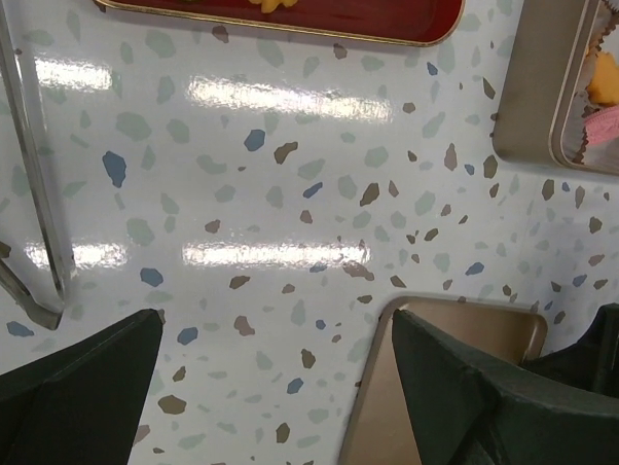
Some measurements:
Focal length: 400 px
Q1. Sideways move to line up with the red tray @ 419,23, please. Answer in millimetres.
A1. 94 mm to the right

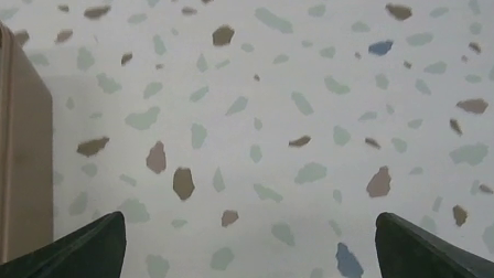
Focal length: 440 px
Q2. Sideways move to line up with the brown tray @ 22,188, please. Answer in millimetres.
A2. 109 mm to the left

